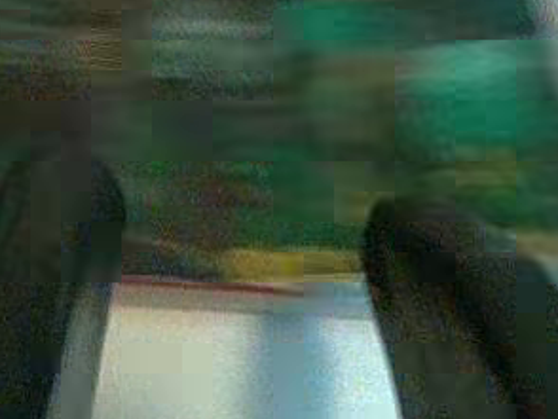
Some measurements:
the spot at (338, 36) observed depth - 15.5cm
the spot at (213, 63) depth (from camera) - 14.5cm
camera range to the spot at (150, 336) - 12.6cm
the spot at (238, 268) distance to camera - 13.2cm
Euclidean the spot at (238, 268)–the spot at (150, 336) - 1.9cm
